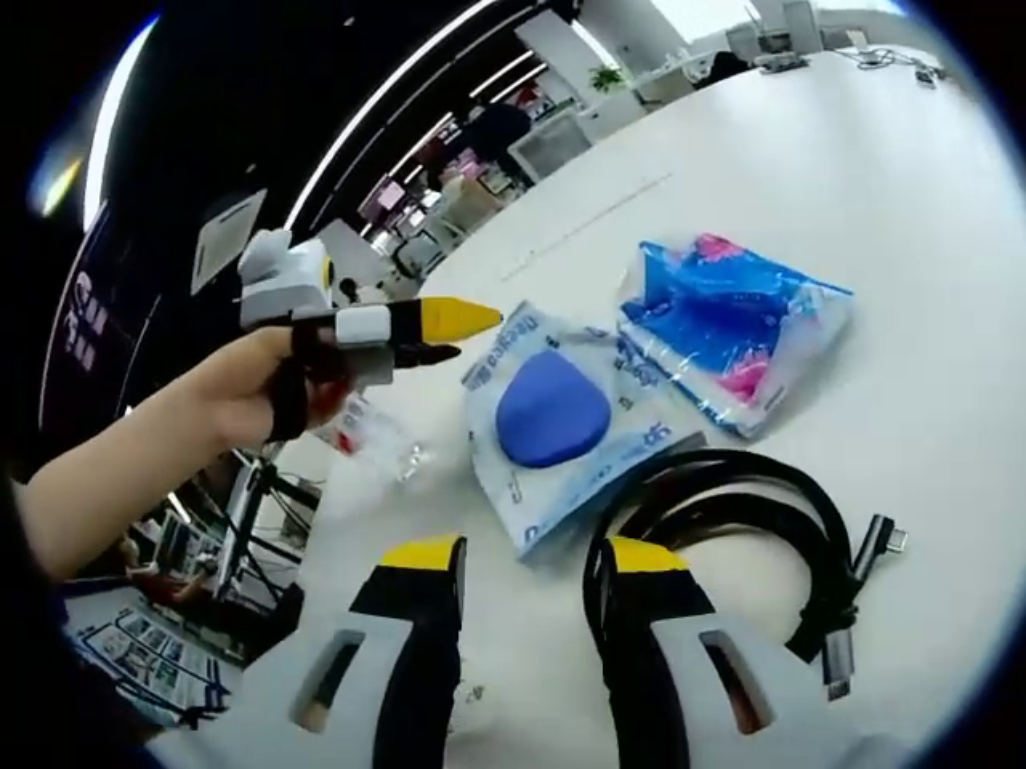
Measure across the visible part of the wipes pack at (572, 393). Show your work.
True size ≈ 13.3 cm
Endpoints: (473, 464), (634, 350)
Size in the image = √((634 − 473)² + (464 − 350)²) = 197 px
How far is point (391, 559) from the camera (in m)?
0.083
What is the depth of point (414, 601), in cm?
6.5
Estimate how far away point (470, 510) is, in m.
0.232
